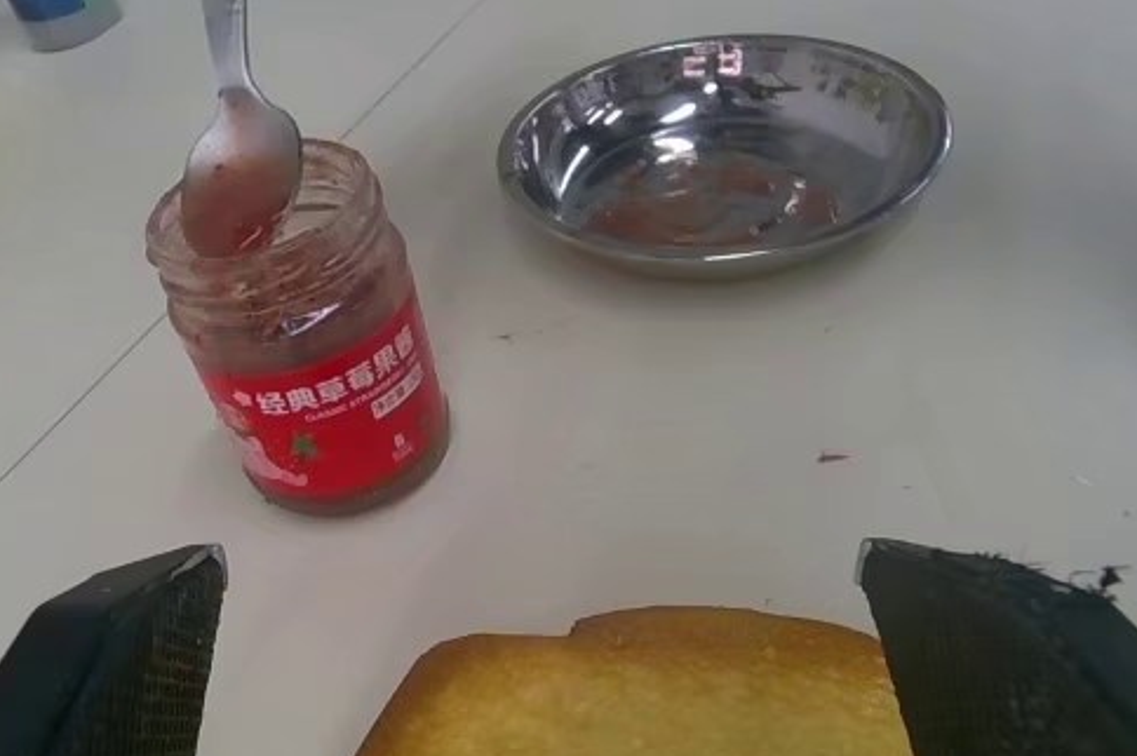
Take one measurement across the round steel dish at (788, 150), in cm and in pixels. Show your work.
Actual size ≈ 14.1 cm
Edge pixels: (499, 174), (951, 137)
Size in pixels = √((951 - 499)² + (174 - 137)²) = 454 px
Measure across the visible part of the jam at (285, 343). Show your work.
Actual size ≈ 5.5 cm
Edge pixels: (200, 374), (417, 297)
Size in pixels = √((417 - 200)² + (374 - 297)²) = 230 px
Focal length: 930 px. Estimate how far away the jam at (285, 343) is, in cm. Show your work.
Distance = focal length · actual size / size in pixels = 930 · 5.5 / 230 = 22.2 cm
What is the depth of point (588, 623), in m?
0.190
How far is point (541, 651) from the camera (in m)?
0.186
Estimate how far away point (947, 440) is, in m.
0.232
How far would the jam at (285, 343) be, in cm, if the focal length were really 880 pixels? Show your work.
Distance = focal length · actual size / size in pixels = 880 · 5.5 / 230 = 21.0 cm
